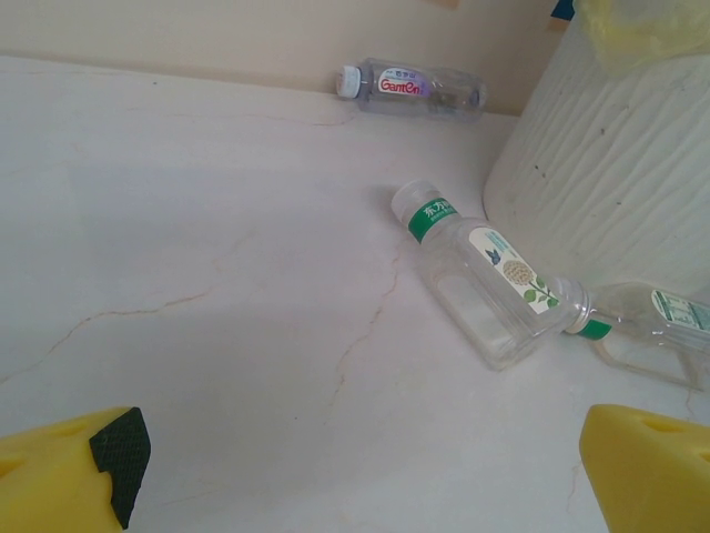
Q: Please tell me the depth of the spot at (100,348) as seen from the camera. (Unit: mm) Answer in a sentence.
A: Looking through the camera, the spot at (100,348) is about 249 millimeters away.
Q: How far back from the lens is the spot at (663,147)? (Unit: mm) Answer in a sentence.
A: Along the camera's viewing axis, the spot at (663,147) is 279 millimeters out.
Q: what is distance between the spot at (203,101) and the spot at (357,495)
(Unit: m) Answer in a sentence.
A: The spot at (203,101) and the spot at (357,495) are 0.379 meters apart.
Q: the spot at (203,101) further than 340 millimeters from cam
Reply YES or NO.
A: YES.
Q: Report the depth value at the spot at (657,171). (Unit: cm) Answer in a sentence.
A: The spot at (657,171) has a depth from the camera of 28.9 centimeters.
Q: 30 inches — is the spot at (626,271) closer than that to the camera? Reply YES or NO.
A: YES.
